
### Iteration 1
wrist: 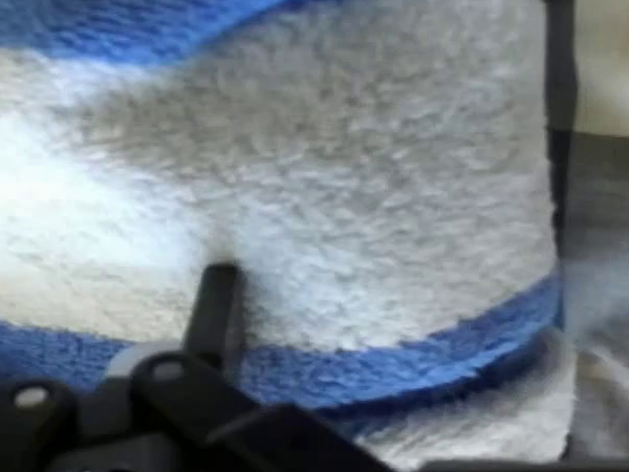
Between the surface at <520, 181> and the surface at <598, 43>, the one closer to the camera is the surface at <520, 181>.
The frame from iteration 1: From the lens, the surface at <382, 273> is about 6 inches away.

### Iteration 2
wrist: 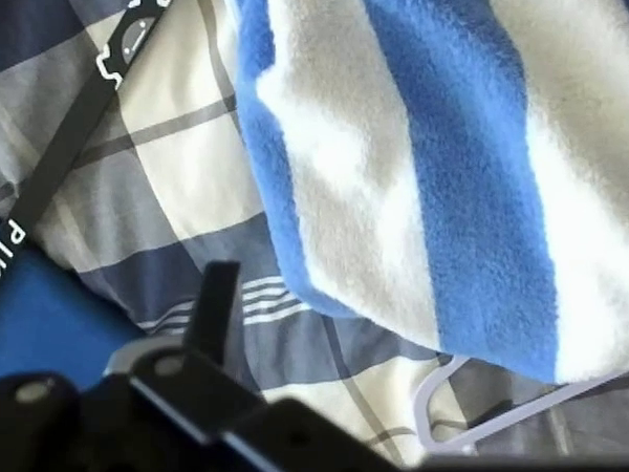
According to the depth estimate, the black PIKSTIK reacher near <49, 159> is 21 inches from the camera.
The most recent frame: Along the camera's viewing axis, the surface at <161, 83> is 20 inches out.
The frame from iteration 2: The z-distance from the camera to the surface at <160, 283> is 23 inches.
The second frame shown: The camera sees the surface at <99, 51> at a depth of 19 inches.
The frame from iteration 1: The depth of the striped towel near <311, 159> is 6 inches.
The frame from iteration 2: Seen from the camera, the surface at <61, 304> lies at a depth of 23 inches.
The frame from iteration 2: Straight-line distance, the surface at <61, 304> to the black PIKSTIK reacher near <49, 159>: 5 inches.
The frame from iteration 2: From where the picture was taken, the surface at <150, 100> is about 20 inches away.
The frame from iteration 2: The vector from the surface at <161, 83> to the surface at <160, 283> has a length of 7 inches.
